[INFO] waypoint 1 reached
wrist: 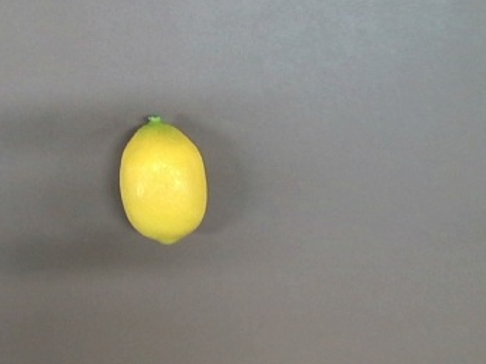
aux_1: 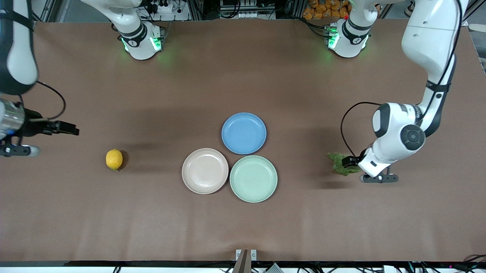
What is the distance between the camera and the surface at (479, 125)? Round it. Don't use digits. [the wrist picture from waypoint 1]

forty-five centimetres

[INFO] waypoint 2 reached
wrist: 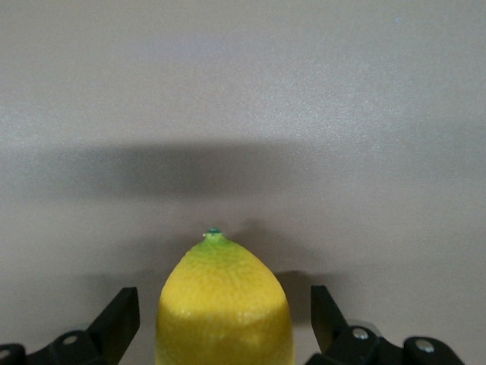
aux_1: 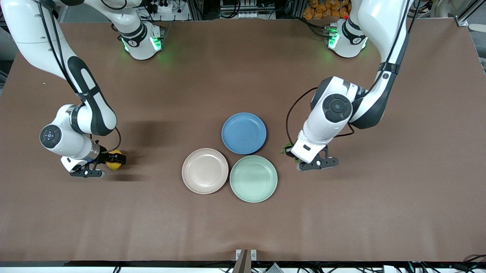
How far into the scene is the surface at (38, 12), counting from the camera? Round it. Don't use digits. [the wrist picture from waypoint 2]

fifteen centimetres

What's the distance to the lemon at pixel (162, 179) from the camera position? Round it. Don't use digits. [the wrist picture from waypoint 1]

thirty-eight centimetres

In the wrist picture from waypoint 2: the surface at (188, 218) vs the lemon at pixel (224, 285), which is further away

the surface at (188, 218)

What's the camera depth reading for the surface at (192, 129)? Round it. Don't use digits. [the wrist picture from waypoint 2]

fifteen centimetres

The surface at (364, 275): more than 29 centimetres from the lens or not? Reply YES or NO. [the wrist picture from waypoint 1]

YES

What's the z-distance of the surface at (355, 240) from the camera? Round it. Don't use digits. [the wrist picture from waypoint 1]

forty-six centimetres

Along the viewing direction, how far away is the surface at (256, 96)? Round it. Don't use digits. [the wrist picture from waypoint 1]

forty-three centimetres

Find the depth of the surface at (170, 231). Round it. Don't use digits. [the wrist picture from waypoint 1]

thirty-nine centimetres

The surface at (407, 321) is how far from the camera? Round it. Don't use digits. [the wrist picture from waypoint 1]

forty-eight centimetres

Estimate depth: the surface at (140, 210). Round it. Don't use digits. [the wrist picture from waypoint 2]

sixteen centimetres

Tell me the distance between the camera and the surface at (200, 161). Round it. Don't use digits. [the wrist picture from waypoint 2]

sixteen centimetres

